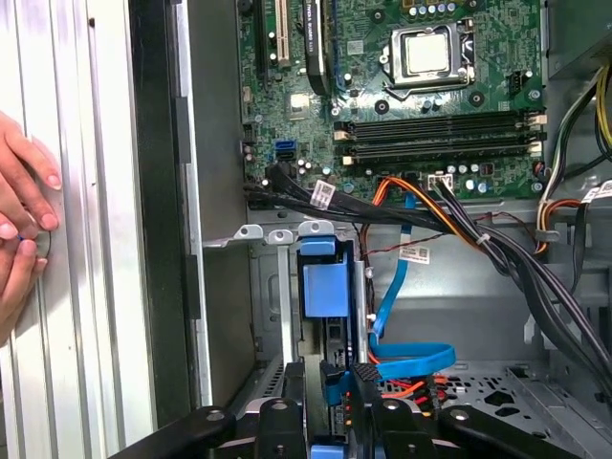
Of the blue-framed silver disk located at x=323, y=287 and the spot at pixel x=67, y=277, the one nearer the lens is the blue-framed silver disk located at x=323, y=287.
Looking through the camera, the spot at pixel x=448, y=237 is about 33.3 centimeters away.
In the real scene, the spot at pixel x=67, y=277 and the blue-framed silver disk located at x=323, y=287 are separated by 32.5 centimeters, point to point.
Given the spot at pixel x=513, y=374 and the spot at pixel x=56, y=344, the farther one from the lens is the spot at pixel x=56, y=344.
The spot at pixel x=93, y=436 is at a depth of 39.0 centimeters.
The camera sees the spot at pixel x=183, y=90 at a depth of 18.4 centimeters.
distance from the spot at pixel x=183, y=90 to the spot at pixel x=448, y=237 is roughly 24.9 centimeters
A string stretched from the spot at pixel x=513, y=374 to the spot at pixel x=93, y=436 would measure 41.0 centimeters.
